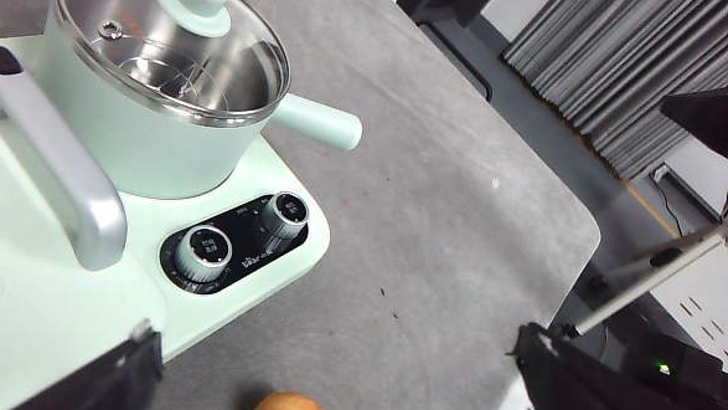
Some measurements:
[request] If y increases upward from the bottom of the image, is the y of the lid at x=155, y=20 minus the y of the knob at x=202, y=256 negative or positive?
[reply] positive
[request] Would the left arm have the shorter reach to the knob, if arms stood at the photo's left and right edges?
[reply] yes
